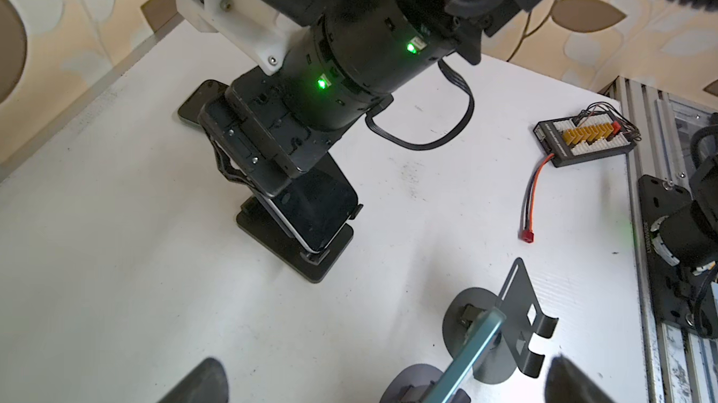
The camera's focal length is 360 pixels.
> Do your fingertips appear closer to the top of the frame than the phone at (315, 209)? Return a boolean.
false
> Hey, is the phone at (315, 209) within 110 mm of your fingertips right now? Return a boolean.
false
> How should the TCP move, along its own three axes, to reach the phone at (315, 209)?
left 65 mm, down 84 mm and forward 209 mm
